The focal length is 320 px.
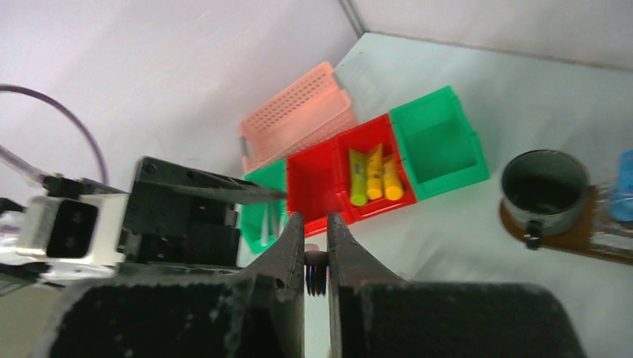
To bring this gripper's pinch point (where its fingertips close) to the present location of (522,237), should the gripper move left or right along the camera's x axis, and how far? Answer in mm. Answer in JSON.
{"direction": "right", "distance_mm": 285}

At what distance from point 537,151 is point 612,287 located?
0.188 metres

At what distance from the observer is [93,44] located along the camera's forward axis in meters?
0.632

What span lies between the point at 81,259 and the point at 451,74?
0.709 m

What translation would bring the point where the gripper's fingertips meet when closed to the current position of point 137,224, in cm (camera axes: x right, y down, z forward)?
(-14.0, 1.7, 9.8)

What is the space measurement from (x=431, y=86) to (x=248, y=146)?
18.29 inches

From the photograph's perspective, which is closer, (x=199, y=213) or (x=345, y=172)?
(x=199, y=213)

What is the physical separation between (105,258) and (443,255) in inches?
17.96

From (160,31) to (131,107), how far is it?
0.586 ft

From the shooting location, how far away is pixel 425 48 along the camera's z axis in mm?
769

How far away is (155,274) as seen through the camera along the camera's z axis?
24.2 centimetres

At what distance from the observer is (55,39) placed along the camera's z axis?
0.597 m

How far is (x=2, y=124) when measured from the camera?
24.25 inches

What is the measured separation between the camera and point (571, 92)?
0.534 m

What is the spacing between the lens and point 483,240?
1.617 feet

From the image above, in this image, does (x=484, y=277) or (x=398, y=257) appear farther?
(x=398, y=257)

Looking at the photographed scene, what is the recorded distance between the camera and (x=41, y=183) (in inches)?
9.29

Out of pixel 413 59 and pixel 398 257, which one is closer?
pixel 398 257

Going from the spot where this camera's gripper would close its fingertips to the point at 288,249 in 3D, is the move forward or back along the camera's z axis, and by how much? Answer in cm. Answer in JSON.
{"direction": "back", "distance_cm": 5.3}

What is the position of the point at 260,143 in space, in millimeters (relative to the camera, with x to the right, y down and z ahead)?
(-162, -101, 885)

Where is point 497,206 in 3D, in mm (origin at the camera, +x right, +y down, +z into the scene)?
(283, 42, 505)

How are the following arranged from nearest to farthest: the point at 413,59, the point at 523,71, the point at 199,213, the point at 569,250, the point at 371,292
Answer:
the point at 371,292 → the point at 199,213 → the point at 569,250 → the point at 523,71 → the point at 413,59

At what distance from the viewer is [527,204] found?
46.3cm

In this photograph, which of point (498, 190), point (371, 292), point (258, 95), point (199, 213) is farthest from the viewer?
point (258, 95)

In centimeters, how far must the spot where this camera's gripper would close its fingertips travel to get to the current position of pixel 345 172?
47.4

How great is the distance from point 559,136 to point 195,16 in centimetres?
75.4

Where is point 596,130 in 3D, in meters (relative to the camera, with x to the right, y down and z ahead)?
(0.423, -0.076, 0.485)
